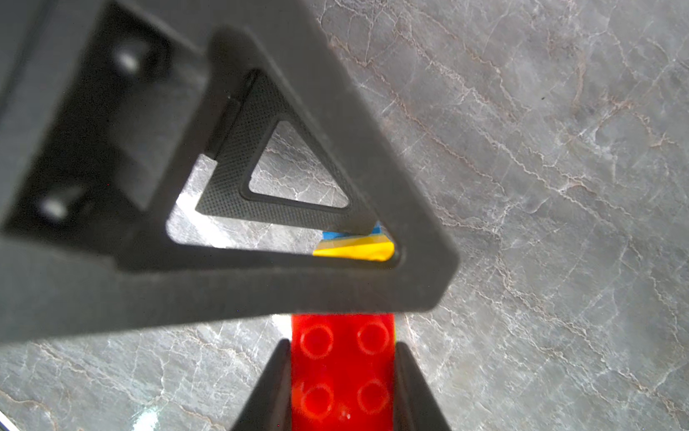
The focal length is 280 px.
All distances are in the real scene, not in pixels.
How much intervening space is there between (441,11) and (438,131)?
0.199 feet

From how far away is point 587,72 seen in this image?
0.158 meters

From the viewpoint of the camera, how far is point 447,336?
0.182 metres

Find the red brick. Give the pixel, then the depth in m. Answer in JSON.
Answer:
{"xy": [343, 389], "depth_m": 0.083}

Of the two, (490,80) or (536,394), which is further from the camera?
(536,394)

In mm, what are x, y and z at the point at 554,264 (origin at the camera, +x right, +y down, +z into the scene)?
(128, 27, 176)

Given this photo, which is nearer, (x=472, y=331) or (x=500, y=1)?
(x=500, y=1)

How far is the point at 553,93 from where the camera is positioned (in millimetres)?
159

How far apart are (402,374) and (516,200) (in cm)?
13.5

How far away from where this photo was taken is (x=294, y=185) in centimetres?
16.6

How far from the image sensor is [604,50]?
0.511 ft

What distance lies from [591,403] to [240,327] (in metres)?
0.231

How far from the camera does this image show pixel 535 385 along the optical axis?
0.189 m

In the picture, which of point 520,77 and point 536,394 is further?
point 536,394

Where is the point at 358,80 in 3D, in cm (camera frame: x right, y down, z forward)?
(0.8, -7.2, 15.7)

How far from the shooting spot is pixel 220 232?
16.9 centimetres

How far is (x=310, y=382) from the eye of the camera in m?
0.078

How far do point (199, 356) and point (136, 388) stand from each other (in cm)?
4.7
